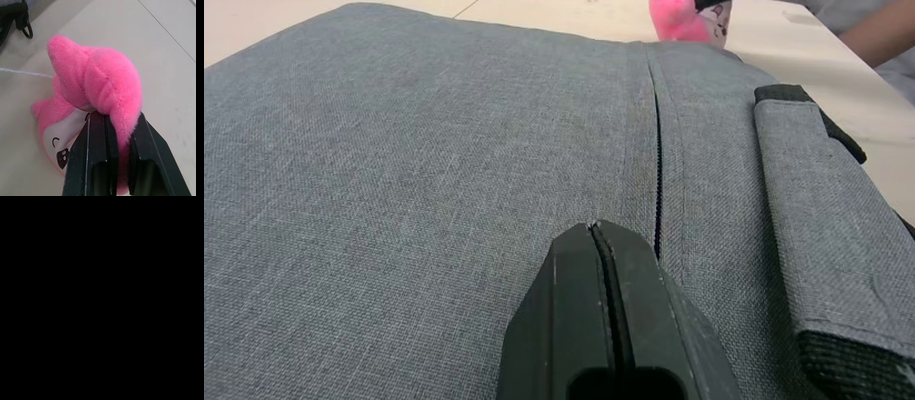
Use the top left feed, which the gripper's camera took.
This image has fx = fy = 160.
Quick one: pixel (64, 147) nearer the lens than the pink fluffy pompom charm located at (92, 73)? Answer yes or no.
no

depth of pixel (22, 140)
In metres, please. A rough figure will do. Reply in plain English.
Roughly 0.12 m.

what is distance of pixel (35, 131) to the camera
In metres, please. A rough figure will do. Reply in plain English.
I'd estimate 0.13 m.

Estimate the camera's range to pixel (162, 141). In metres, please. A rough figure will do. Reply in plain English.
Approximately 0.06 m.

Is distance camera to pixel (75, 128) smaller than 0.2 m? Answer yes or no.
yes

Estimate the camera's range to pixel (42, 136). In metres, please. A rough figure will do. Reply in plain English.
Close to 0.12 m.

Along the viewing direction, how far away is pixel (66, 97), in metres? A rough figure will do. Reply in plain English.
The depth is 0.10 m.

